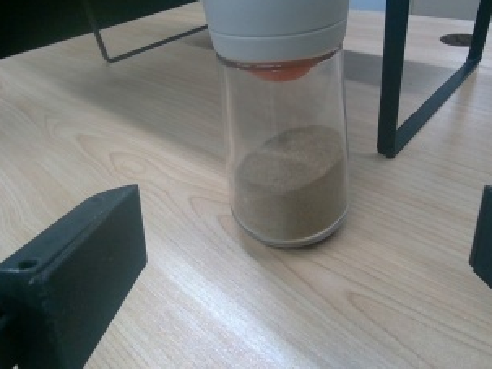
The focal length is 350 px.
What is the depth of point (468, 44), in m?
0.39
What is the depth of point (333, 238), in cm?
18.1
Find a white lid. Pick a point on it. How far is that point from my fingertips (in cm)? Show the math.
Where the fingertips would meet: at (303, 194), depth ~ 11.2 cm
White lid: at (276, 18), depth ~ 11.3 cm
Forward = object depth - fingertip depth = 11.3 - 11.2 = 0.1 cm
Right of the fingertips ~ -0.8 cm
Down from the fingertips ~ -5.6 cm
Straight-line distance = sqrt(forward**2 + right**2 + down**2) = sqrt(0.1**2 + (-0.8)**2 + (-5.6)**2) = 5.7 cm
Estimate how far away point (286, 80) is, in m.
0.13
